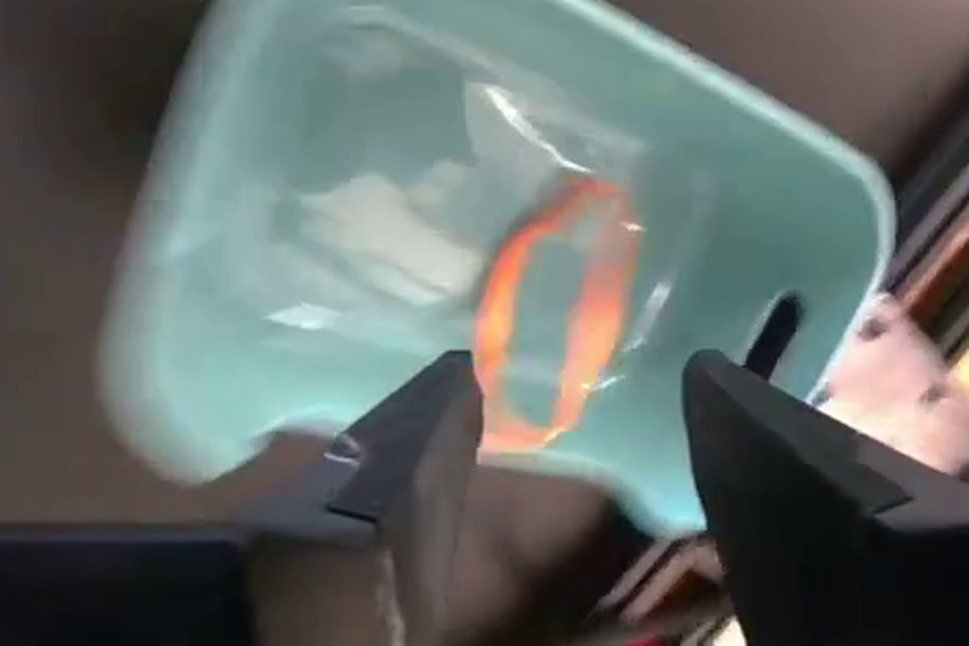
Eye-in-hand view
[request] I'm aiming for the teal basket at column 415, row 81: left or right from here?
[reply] left
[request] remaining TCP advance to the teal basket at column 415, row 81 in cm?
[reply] 8.3
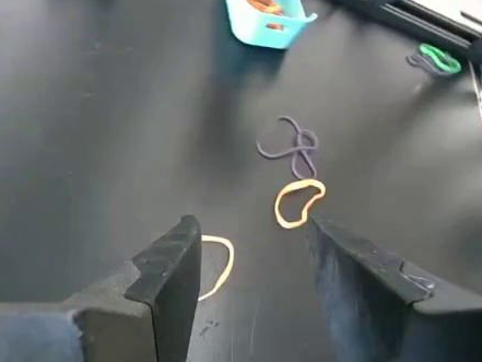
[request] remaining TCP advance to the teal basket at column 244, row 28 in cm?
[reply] 36.7
